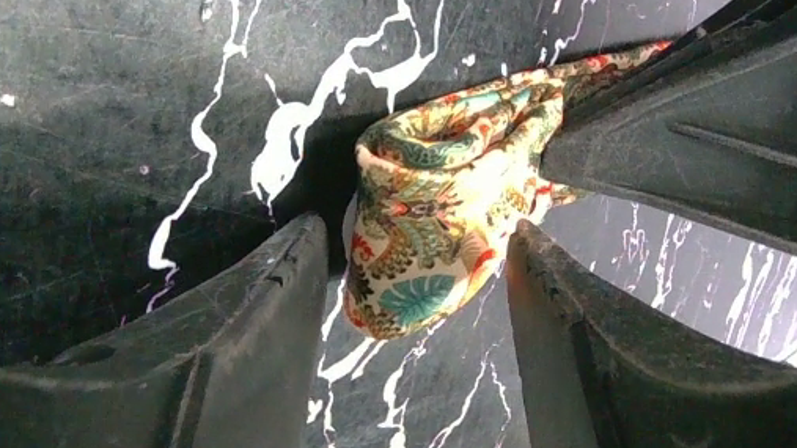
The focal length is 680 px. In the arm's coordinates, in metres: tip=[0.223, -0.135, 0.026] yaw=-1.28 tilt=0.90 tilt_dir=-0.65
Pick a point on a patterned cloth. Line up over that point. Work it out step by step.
Patterned cloth: pixel (451, 187)
Going straight down, the gripper lands at: (412, 228)
Gap right in the picture ≈ -0.003 m
Gap up in the picture ≈ 0.015 m
Picture right, in the arm's axes = (cos(yaw), sin(yaw)) = (cos(-1.28), sin(-1.28)) = (0.287, -0.958)
Picture up, in the arm's axes = (-sin(yaw), cos(yaw)) = (0.958, 0.287)
Move = gap right × picture right + gap up × picture up = -0.003 × (0.287, -0.958) + 0.015 × (0.958, 0.287) = (0.014, 0.007) m
Goal = tip + move = (0.223, -0.135) + (0.014, 0.007) = (0.237, -0.128) m
Length of the move = √(0.014² + 0.007²) = 0.016 m
Lined up before moving (within 0.02 m)? 0.016 < 0.02, so yes
